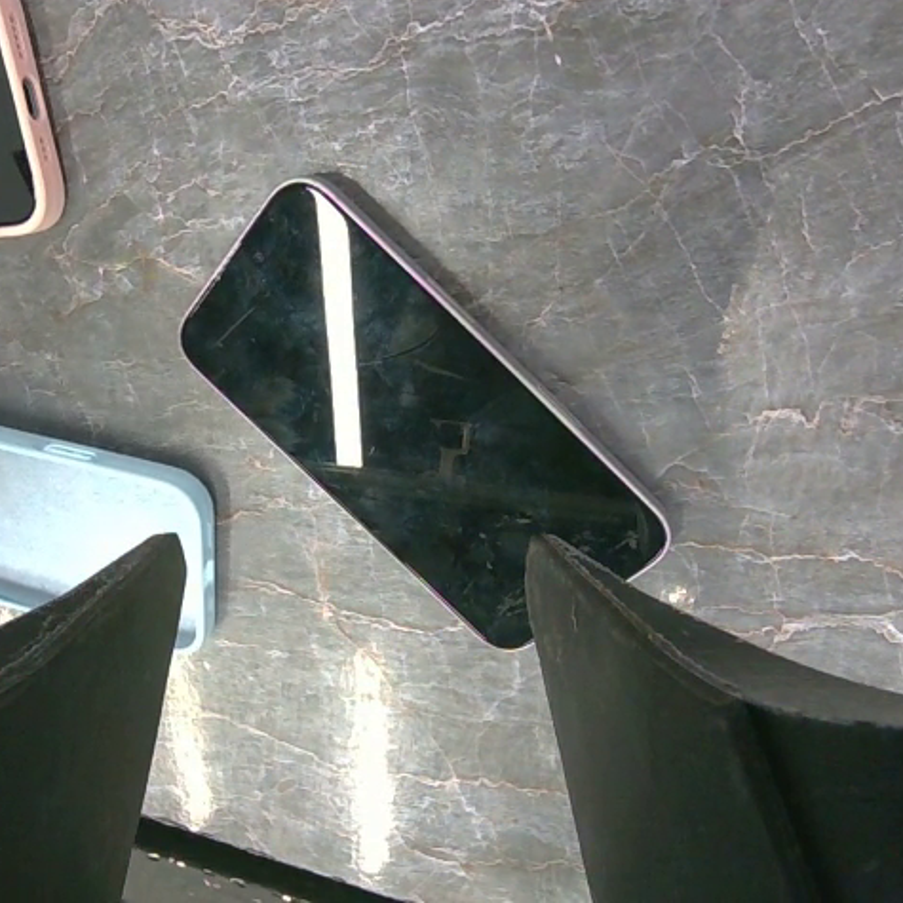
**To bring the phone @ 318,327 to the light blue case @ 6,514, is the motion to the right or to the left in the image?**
left

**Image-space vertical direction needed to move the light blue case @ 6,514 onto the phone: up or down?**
up

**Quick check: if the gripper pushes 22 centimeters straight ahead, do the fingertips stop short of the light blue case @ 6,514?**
nope

